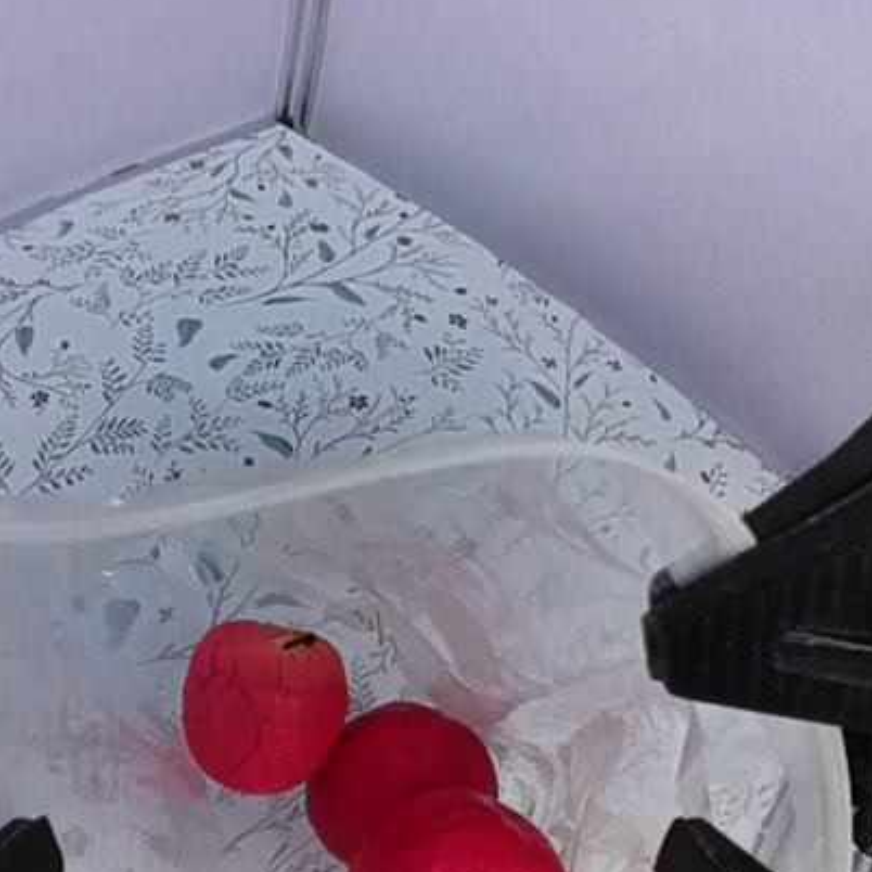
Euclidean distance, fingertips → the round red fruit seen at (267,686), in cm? About 16.9 cm.
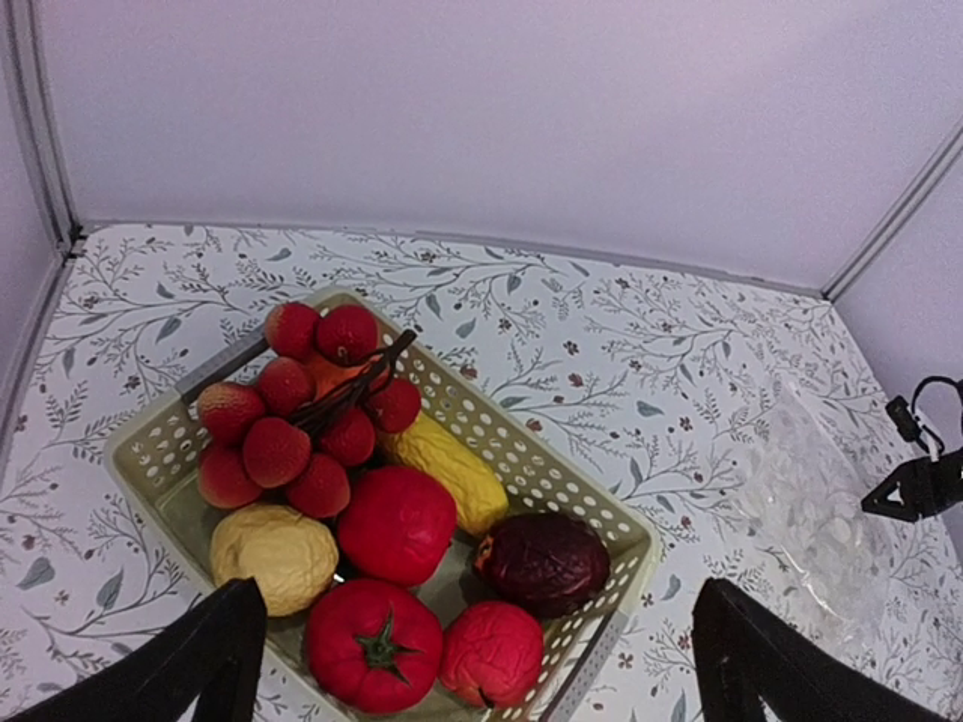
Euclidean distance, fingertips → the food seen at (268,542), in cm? About 19.4 cm.
